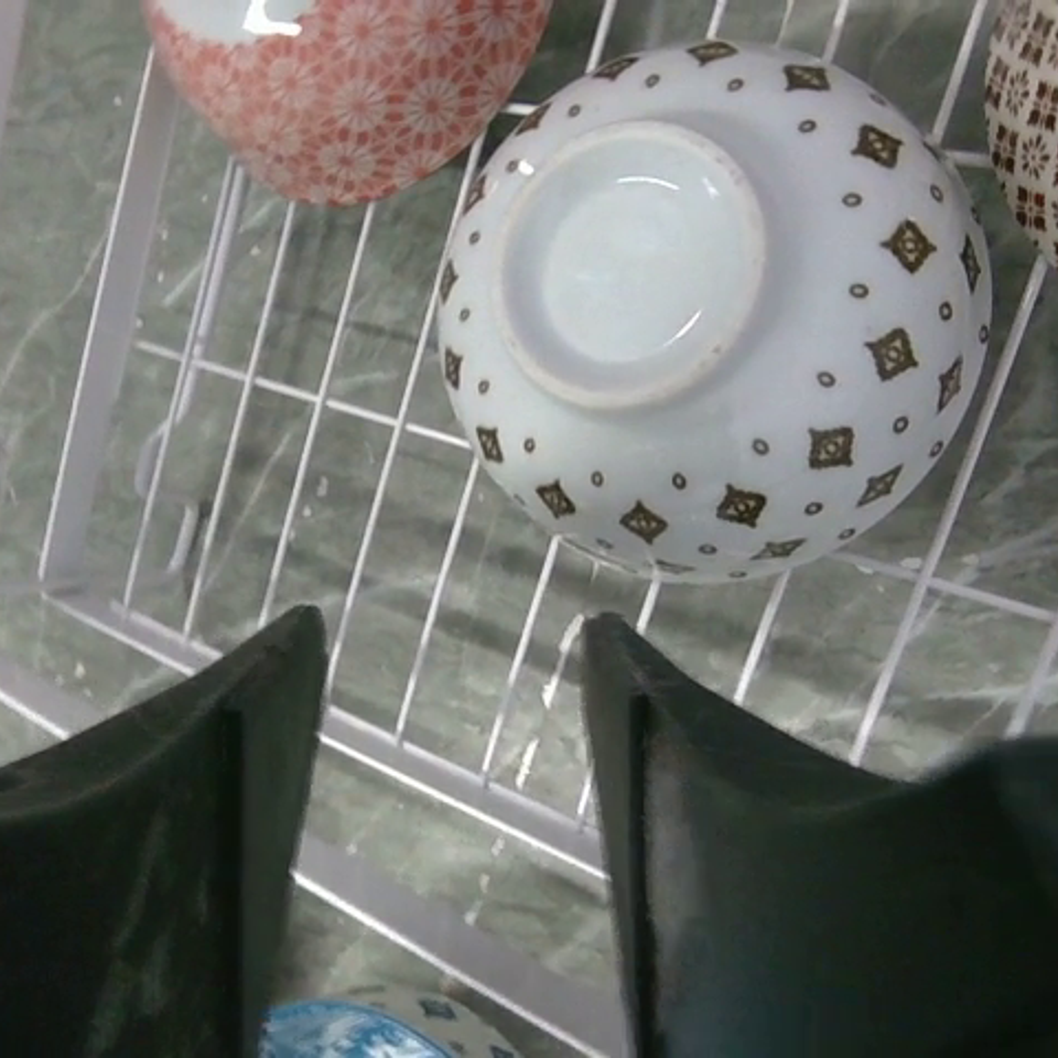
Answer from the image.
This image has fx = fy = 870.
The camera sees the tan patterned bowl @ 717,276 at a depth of 5.5 in.
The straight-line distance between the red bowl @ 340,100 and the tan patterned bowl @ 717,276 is 4.3 in.
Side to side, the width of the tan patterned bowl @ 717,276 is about 3.8 in.
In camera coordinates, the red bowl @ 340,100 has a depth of 7.8 in.
